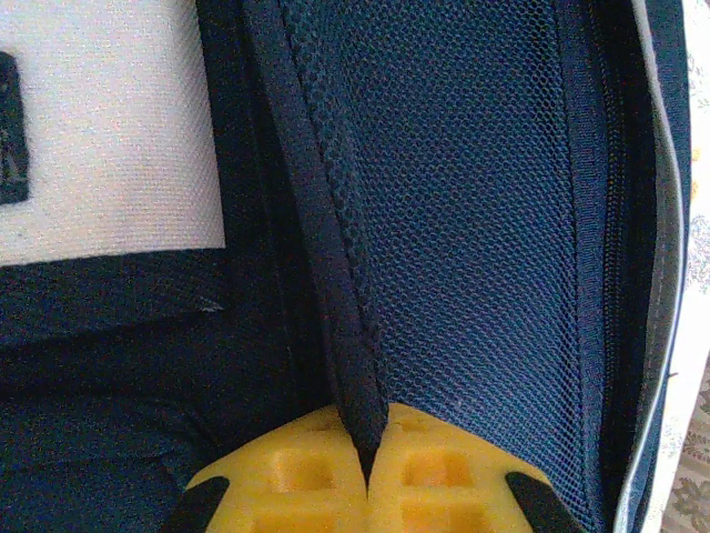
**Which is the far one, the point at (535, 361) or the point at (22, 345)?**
The point at (535, 361)

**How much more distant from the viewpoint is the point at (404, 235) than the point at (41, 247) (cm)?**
2.6cm

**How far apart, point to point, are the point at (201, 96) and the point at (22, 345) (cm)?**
5.7cm

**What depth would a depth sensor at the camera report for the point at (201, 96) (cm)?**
8.7cm

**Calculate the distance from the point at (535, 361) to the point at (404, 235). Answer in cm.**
5.1cm

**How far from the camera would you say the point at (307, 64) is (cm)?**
6.9cm

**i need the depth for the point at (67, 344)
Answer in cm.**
8.0cm

